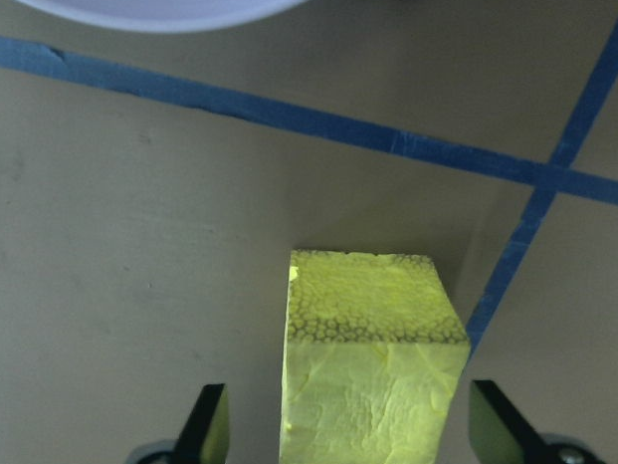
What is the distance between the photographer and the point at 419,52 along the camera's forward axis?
0.160 metres

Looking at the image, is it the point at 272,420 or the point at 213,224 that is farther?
the point at 272,420

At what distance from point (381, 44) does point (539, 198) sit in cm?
9.1

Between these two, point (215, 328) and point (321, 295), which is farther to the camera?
point (215, 328)

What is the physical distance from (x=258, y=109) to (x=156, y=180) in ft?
0.163

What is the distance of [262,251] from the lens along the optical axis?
19.7 centimetres

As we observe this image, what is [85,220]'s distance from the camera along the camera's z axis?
0.618 ft

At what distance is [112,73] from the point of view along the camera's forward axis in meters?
0.162

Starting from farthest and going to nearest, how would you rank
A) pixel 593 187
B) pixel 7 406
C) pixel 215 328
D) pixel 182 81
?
1. pixel 7 406
2. pixel 215 328
3. pixel 593 187
4. pixel 182 81

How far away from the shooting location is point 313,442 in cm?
16.6

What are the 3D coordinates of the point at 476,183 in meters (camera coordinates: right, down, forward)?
(0.067, -0.019, 0.183)

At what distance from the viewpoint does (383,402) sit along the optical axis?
0.517 feet

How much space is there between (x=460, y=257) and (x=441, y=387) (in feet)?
0.213

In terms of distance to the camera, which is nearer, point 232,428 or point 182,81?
point 182,81

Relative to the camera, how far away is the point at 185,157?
17.7cm

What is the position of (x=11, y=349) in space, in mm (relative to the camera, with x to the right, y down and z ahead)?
(-142, 56, 219)

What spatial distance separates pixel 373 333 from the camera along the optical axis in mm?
150

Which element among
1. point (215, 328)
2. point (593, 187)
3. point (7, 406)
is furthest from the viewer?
point (7, 406)

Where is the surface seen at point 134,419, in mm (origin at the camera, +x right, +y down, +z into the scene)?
(-92, 99, 243)

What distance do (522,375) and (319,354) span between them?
0.460 ft

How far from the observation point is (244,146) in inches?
6.89

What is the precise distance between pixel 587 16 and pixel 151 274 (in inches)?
7.62

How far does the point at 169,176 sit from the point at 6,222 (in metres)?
0.072
